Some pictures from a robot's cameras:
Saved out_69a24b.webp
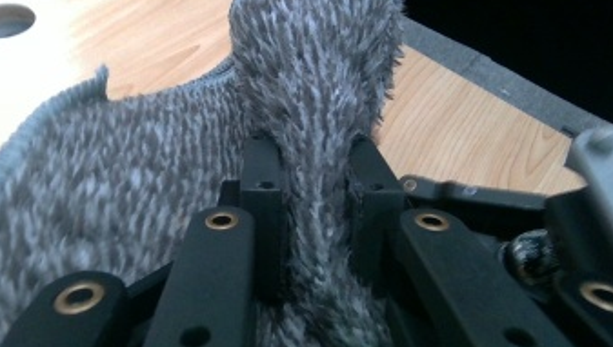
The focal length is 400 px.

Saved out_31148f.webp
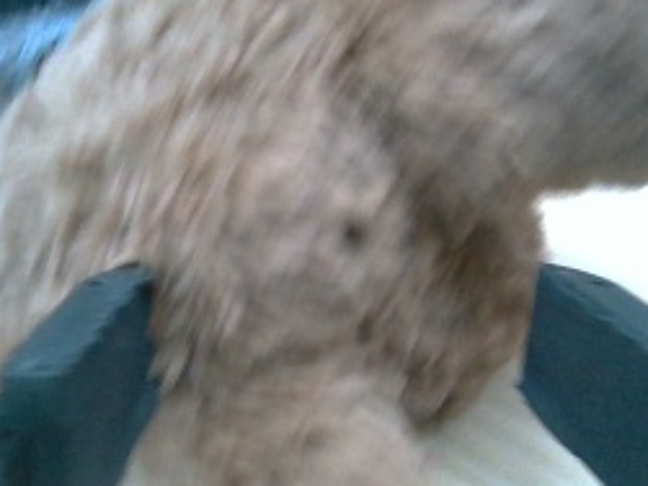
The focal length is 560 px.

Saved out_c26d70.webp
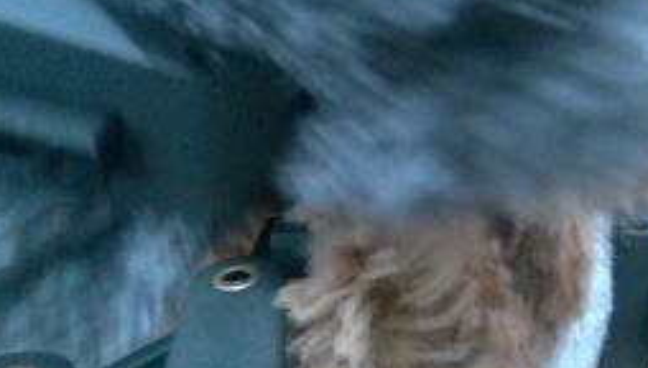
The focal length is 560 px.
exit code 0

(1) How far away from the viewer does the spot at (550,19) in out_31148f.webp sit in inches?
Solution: 3.8 in
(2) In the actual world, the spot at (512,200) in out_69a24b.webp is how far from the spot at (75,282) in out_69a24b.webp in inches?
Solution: 5.6 in
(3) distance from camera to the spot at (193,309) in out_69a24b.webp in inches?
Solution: 2.2 in
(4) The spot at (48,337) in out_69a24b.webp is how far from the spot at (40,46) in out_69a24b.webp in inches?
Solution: 13.2 in
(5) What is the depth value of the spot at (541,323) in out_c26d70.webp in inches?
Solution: 2.7 in
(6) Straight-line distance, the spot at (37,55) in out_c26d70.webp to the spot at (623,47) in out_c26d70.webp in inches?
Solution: 3.1 in
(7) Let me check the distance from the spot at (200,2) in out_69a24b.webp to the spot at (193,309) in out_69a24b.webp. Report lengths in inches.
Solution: 14.9 in
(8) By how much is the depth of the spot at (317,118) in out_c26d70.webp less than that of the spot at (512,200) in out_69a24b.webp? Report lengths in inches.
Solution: 2.8 in
